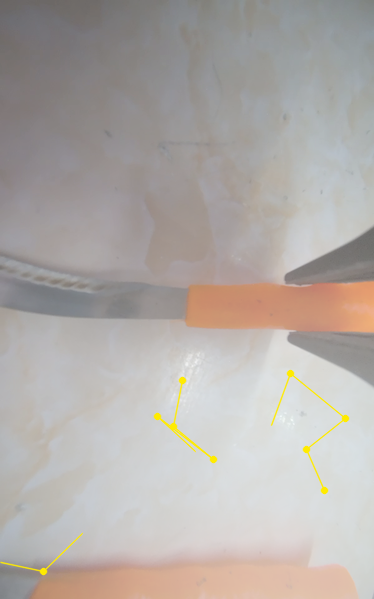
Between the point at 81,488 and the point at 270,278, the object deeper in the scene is the point at 270,278.
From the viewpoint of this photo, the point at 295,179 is 0.106 metres away.
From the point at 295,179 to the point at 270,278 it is 0.052 metres.
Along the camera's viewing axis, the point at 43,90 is 0.071 metres out.
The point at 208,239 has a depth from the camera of 0.093 metres.
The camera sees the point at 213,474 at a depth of 0.099 metres.
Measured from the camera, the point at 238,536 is 0.105 metres away.
